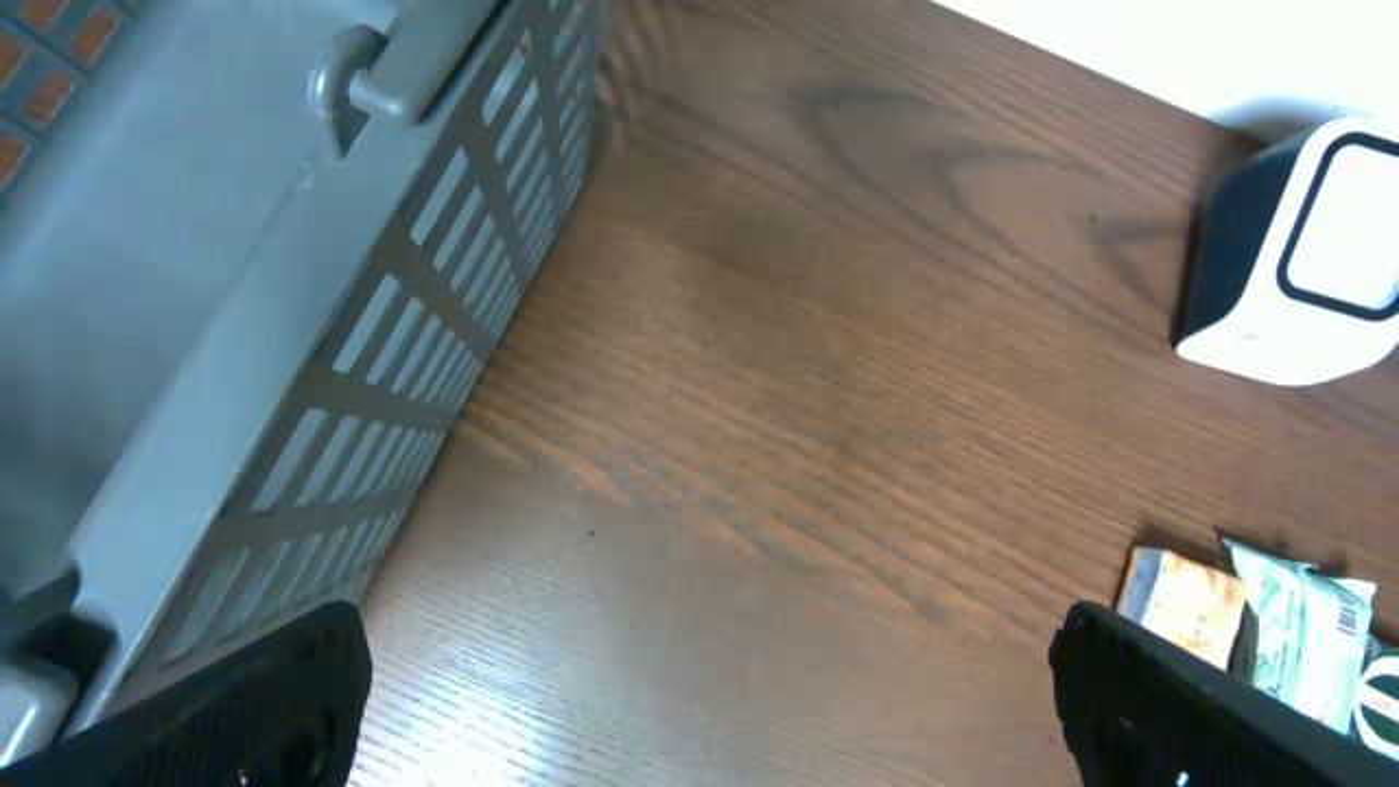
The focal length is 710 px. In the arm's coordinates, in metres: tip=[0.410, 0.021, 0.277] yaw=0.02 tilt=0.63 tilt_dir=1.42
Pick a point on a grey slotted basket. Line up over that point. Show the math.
Grey slotted basket: pixel (278, 556)
Going straight down, the gripper lands at: (637, 547)
Error right in the image ≈ -0.102 m
Error up in the image ≈ 0.005 m
Image right, in the arm's axes = (cos(yaw), sin(yaw)) = (cos(0.02), sin(0.02)) = (1.000, 0.020)
Image up, in the arm's axes = (-sin(yaw), cos(yaw)) = (-0.020, 1.000)
Move = error right × image right + error up × image up = -0.102 × (1.000, 0.020) + 0.005 × (-0.020, 1.000) = (-0.102, 0.003) m
Target = tip + move = (0.410, 0.021) + (-0.102, 0.003) = (0.308, 0.024) m
Distance to move = √((-0.102)² + 0.003²) = 0.102 m
Already lined up (within 0.02 m)? 0.102 ≥ 0.02, so no
